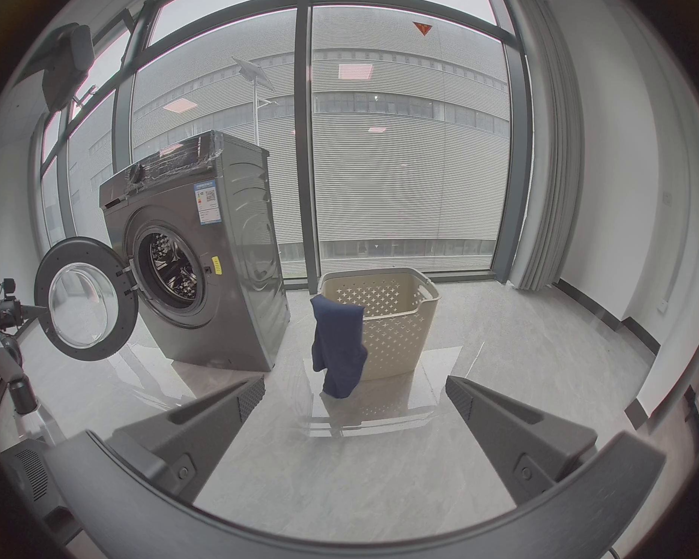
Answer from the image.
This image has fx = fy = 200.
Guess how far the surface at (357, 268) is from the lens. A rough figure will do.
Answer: 139 centimeters
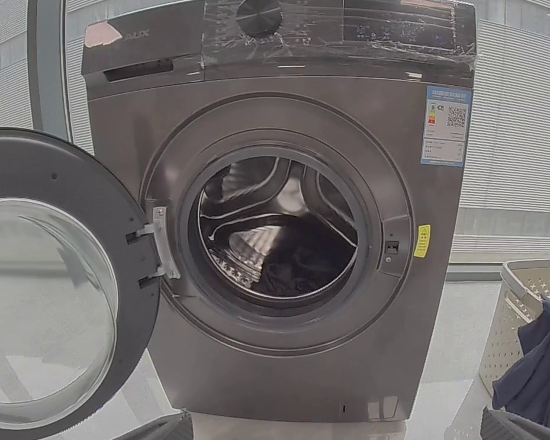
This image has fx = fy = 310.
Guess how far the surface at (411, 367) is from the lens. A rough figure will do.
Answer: 53 centimeters
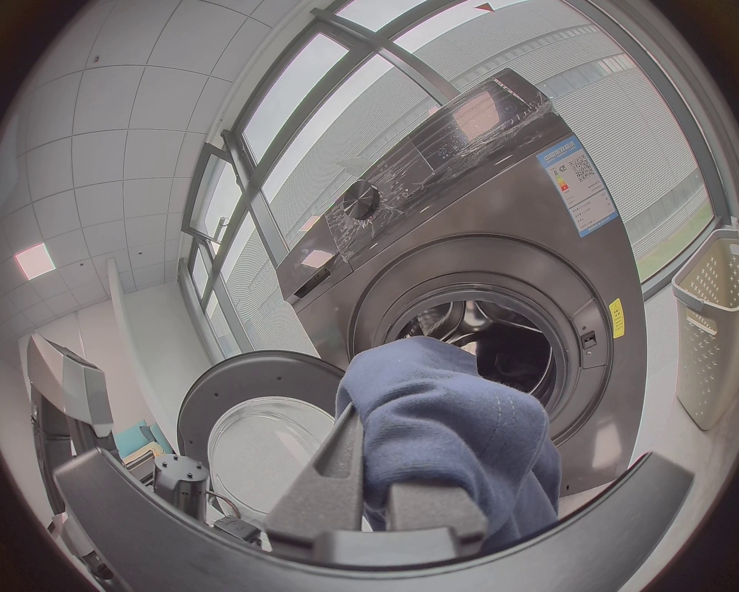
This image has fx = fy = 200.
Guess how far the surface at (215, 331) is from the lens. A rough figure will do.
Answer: 287 centimeters
